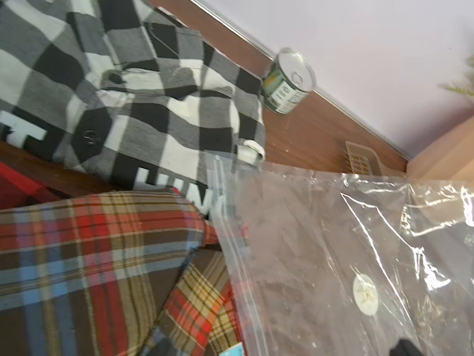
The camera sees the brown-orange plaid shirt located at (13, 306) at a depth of 160 mm.
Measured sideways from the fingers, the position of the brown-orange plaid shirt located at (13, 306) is 144 mm left.
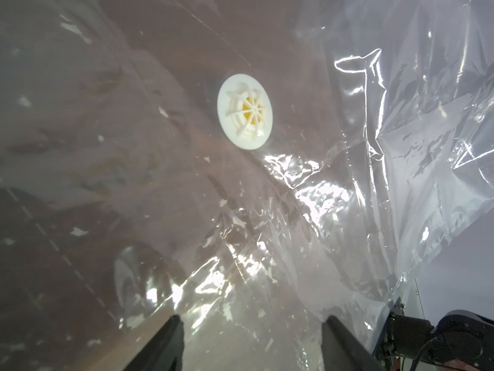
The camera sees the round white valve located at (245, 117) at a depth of 174 mm.
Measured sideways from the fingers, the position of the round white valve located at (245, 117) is 4 mm left.
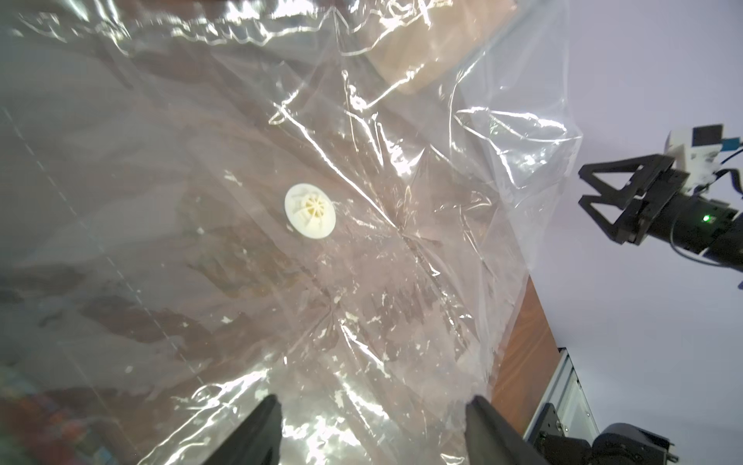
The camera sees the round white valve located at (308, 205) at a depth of 251 mm.
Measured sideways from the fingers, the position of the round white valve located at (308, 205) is 61 mm left.
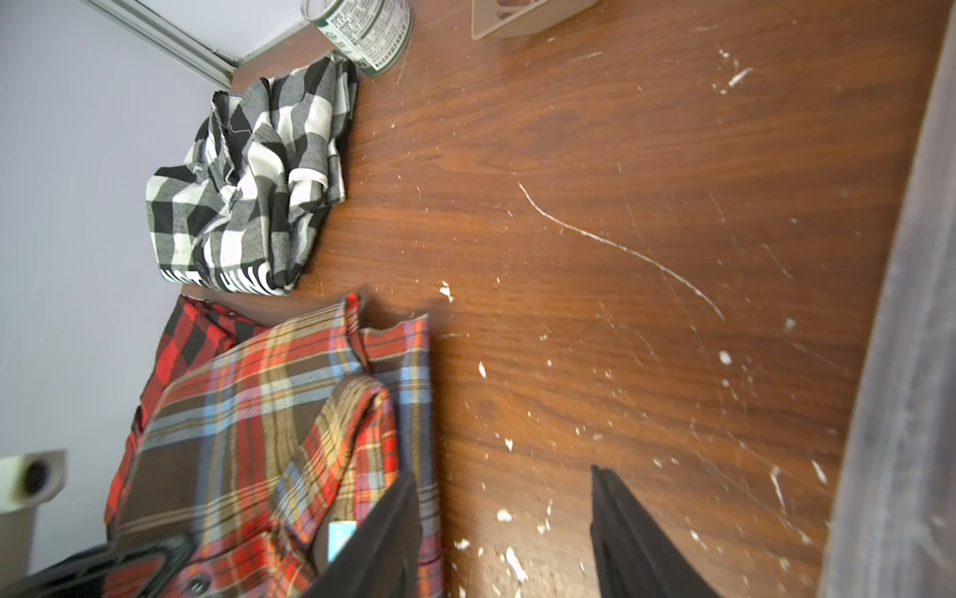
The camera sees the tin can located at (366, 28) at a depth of 323 mm.
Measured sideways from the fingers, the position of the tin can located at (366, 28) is 119 mm left.
